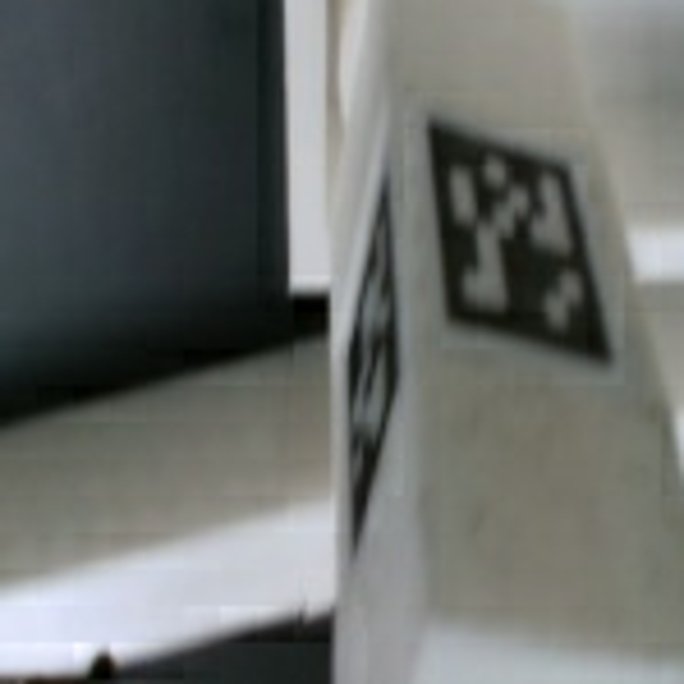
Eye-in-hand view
Query: How far is the tagged leg at (498,342) from where the picture was taken? Use cm. Return JSON.
Result: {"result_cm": 7.7}
Query: Which lies at a shorter distance from the camera: the spot at pixel (617,456) or the spot at pixel (622,117)? Return JSON.
Result: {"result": "spot at pixel (617,456)"}
Query: Quick check: how far is the tagged leg at (498,342) from the spot at pixel (617,456)? Use cm. Return JSON.
Result: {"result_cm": 1.4}
Query: Please tell me the depth of the spot at pixel (222,387) as seen from the camera. Use cm. Return JSON.
Result: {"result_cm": 18.0}
Query: Say the depth of the spot at pixel (383,378). Use cm. Return JSON.
Result: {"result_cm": 8.4}
Query: Checking: how far is the spot at pixel (644,640) from my camera right now? Use cm. Return JSON.
Result: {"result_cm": 6.6}
